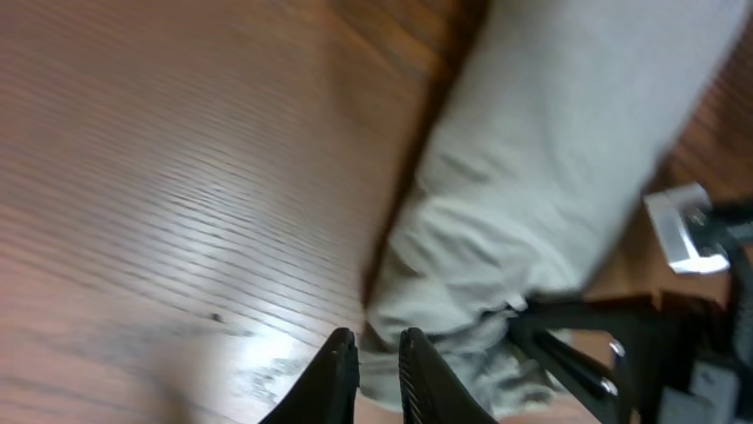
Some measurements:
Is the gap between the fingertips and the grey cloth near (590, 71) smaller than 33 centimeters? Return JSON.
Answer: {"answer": true}
